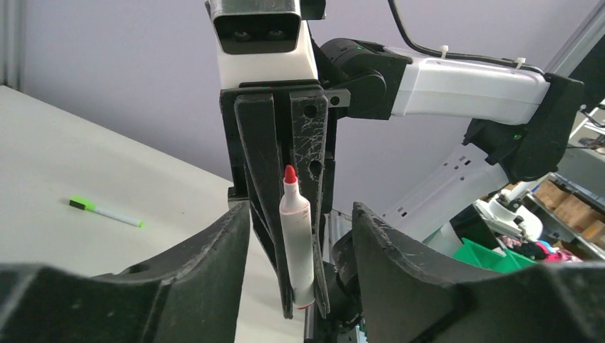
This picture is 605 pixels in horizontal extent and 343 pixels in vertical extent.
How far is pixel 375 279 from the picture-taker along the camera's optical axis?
0.290 ft

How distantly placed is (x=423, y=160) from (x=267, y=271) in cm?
44.8

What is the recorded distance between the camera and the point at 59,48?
638 mm

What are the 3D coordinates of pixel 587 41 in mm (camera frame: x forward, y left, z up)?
(576, -536, 248)

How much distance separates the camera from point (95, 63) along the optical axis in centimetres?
65.0

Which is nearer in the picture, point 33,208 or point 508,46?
point 33,208

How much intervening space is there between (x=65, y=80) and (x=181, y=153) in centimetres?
28.6

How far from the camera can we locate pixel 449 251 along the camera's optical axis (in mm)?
810

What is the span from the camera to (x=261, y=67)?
0.174m

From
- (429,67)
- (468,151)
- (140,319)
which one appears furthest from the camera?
(468,151)

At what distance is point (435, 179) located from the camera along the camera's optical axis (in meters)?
0.417

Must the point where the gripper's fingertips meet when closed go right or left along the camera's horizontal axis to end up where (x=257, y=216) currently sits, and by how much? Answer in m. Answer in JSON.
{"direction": "left", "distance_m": 0.030}

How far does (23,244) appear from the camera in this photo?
0.379m

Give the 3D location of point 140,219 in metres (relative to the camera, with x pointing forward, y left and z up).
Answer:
(0.496, 0.266, -0.075)

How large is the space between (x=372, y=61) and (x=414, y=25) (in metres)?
0.421

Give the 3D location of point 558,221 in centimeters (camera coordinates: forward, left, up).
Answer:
(316.5, -265.3, -51.4)

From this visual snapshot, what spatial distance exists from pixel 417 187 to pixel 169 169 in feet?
1.596

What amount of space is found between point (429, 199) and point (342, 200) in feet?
1.260

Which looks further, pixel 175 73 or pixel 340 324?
pixel 175 73

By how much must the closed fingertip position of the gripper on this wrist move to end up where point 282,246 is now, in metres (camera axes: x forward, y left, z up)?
(0.023, 0.011, -0.024)

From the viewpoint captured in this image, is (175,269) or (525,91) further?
(525,91)

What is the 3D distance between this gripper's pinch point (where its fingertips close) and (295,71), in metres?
0.081

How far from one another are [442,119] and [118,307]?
28.86 inches

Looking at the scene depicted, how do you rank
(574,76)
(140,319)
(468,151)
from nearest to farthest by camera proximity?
(140,319), (468,151), (574,76)

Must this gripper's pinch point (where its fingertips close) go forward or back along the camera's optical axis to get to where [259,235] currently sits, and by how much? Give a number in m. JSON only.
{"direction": "forward", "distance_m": 0.063}

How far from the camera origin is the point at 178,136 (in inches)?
28.14

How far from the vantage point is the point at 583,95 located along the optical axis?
0.320m
